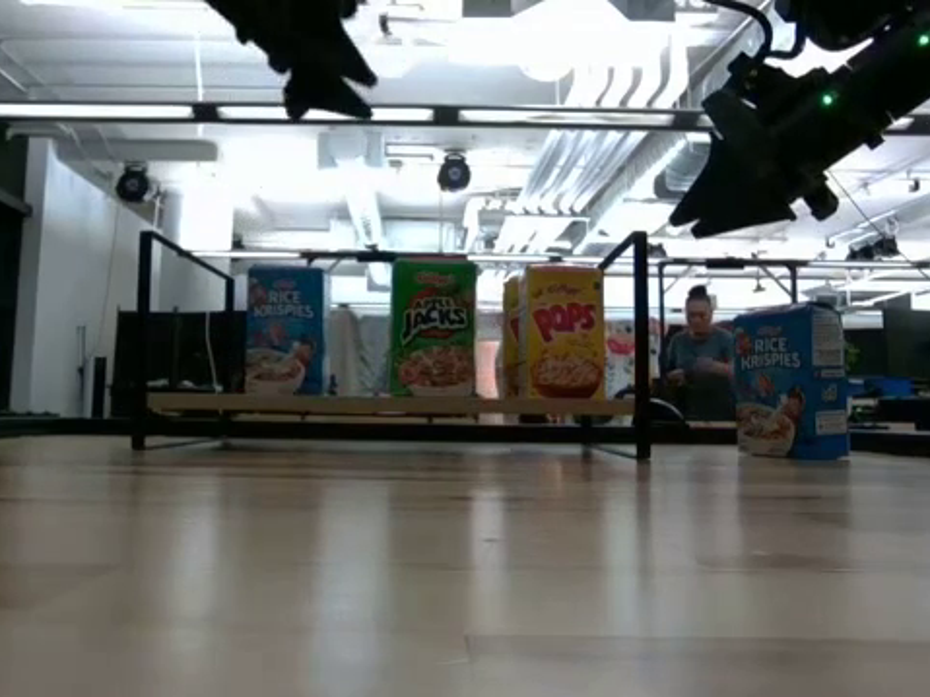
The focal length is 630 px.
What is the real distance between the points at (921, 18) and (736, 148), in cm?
13.9
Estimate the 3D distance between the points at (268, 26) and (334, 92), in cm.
8.1
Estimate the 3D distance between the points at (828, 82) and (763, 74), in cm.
4.4
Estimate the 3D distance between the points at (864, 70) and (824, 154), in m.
0.057
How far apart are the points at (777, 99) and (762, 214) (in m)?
0.092
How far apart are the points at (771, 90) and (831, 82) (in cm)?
4.1
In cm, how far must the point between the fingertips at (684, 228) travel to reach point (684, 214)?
3.0
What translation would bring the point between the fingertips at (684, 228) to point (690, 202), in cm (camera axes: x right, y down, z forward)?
-0.9, -1.4, -3.2
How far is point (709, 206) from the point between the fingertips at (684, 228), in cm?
4.9
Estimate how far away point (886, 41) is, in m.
0.428
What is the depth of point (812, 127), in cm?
45.7
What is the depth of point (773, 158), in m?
0.441
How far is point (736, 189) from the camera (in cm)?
47.9
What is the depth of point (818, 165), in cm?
47.0
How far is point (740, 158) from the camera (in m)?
0.431
